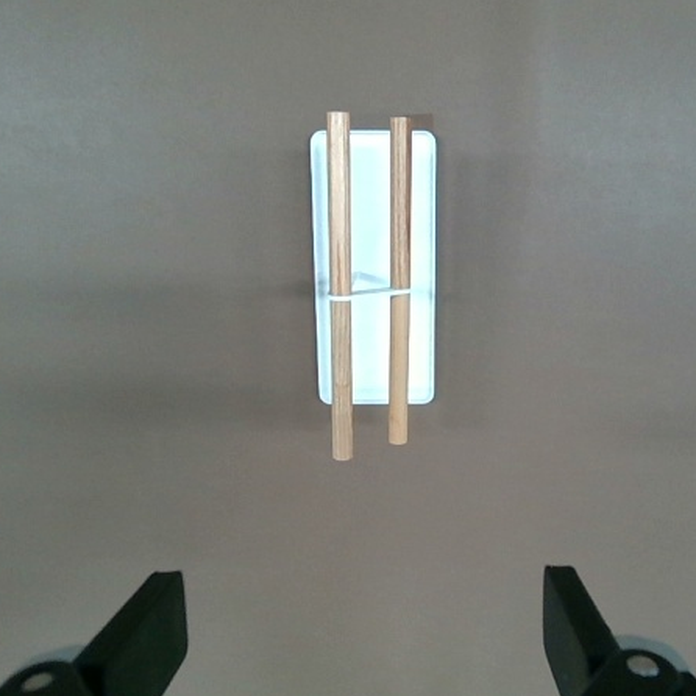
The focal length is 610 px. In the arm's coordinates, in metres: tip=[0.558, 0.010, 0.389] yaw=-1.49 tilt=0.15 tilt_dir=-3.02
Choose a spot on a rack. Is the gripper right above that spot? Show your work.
Rack: at (340, 281)
Where the gripper would land: (389, 337)
Gap right in the picture ~ -0.030 m
Gap up in the picture ~ 0.049 m
Picture right, in the arm's axes = (cos(yaw), sin(yaw)) = (cos(-1.49), sin(-1.49)) = (0.081, -0.997)
Picture up, in the arm's axes = (-sin(yaw), cos(yaw)) = (0.997, 0.081)
Move = gap right * picture right + gap up * picture up = -0.030 * (0.081, -0.997) + 0.049 * (0.997, 0.081) = (0.046, 0.034) m
New position = tip + move = (0.558, 0.010) + (0.046, 0.034) = (0.604, 0.044) m
Length of the move = sqrt(0.046**2 + 0.034**2) = 0.057 m
Lined up (within 0.02 m)? 0.057 >= 0.02, so no
